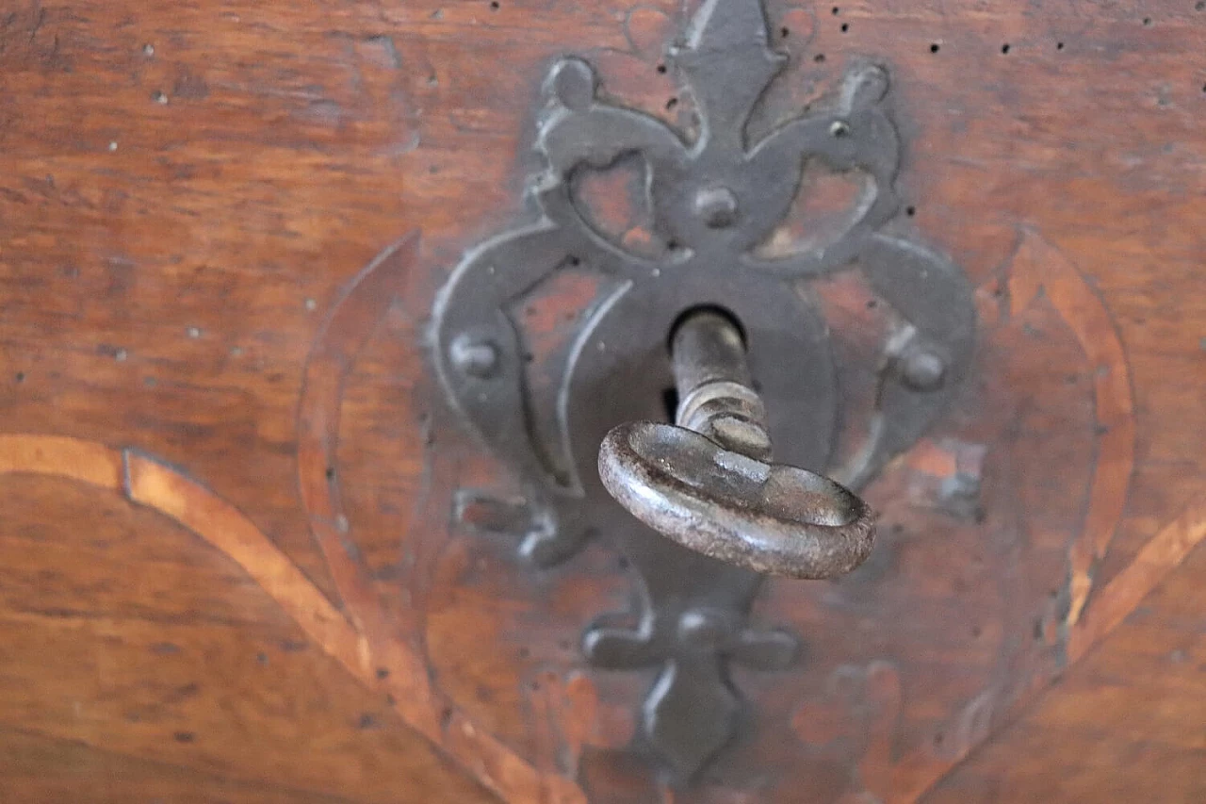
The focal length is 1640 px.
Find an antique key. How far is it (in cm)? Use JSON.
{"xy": [731, 471], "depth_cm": 20.6}
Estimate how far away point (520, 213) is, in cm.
24.3
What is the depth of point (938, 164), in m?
0.238
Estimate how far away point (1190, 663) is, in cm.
26.9
